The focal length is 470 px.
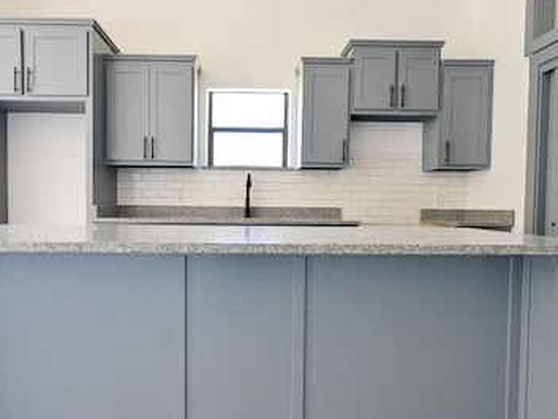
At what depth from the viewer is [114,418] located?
1.76 m

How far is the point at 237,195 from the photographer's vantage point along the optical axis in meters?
4.43

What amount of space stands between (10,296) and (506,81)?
4.01m

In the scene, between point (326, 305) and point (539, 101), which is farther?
point (539, 101)

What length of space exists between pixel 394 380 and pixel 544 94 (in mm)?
2782

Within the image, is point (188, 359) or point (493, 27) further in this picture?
point (493, 27)

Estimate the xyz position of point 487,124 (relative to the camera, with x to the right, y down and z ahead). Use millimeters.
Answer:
(1807, -744, 4257)

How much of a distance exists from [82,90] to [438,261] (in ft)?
9.69

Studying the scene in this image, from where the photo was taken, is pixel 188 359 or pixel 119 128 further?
pixel 119 128

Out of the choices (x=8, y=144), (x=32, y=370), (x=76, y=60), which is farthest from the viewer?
(x=8, y=144)

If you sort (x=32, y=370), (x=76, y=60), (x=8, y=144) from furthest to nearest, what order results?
(x=8, y=144), (x=76, y=60), (x=32, y=370)

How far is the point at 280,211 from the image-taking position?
446cm

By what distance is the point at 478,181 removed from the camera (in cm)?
449

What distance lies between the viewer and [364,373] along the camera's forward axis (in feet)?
6.10

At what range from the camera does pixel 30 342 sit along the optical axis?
67.8 inches

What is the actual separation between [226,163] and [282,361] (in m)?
2.84

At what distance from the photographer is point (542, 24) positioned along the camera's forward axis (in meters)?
3.71

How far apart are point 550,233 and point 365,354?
2420 mm

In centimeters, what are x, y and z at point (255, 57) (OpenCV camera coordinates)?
(-24, -143, 442)

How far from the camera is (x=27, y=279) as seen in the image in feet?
5.61

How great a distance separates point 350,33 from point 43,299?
12.4 feet

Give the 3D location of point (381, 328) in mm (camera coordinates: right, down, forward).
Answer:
(397, 468, 1866)

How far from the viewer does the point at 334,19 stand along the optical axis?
14.8ft
